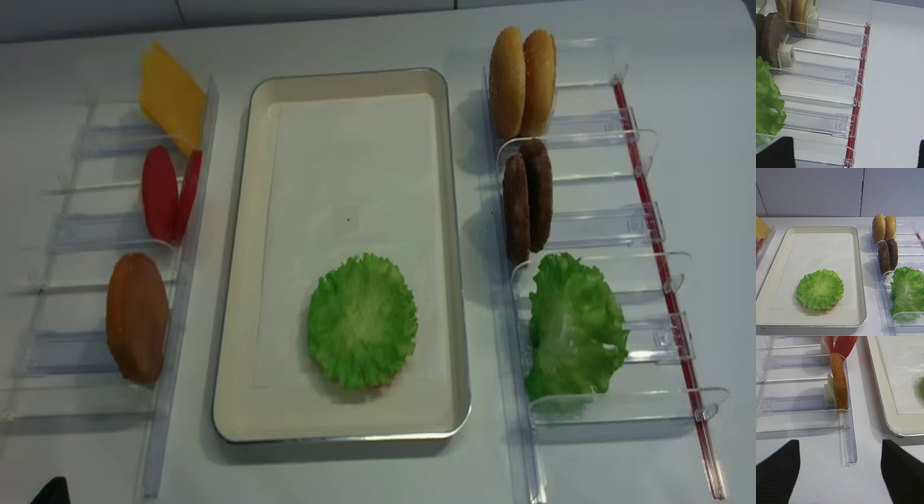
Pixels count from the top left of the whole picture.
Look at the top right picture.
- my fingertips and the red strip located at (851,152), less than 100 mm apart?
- nope
